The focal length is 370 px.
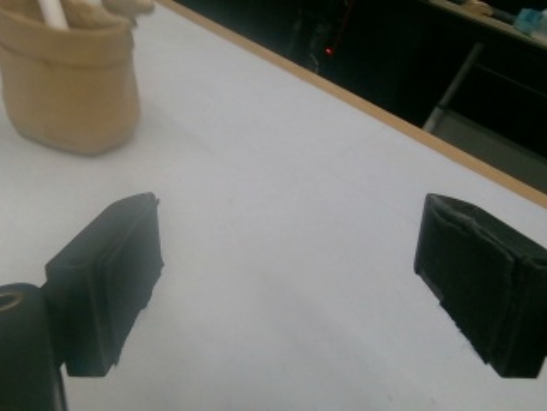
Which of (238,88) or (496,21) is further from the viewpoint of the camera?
(496,21)

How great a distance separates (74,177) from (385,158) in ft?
0.88

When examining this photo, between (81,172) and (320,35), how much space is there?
195.4 cm

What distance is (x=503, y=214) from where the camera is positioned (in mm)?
336

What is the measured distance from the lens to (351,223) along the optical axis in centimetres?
26.3

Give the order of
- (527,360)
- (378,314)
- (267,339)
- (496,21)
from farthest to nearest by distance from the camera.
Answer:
(496,21), (378,314), (267,339), (527,360)

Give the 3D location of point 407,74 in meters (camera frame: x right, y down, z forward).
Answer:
(0.561, -0.548, 1.574)

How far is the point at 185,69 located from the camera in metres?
0.39

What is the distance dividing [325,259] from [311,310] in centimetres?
4.2

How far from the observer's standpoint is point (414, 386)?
0.18 meters

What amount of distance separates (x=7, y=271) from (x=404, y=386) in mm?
190

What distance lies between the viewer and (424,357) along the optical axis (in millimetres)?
193

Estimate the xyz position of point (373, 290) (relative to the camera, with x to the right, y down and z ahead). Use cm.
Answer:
(5.8, 4.9, 21.9)

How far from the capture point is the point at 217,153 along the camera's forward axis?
0.28 meters

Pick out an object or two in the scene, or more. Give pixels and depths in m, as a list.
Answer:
- cup (67, 81): 0.206 m

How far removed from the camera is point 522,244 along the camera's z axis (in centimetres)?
7.3

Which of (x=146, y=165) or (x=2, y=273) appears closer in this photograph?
(x=2, y=273)

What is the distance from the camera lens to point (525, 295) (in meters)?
0.07
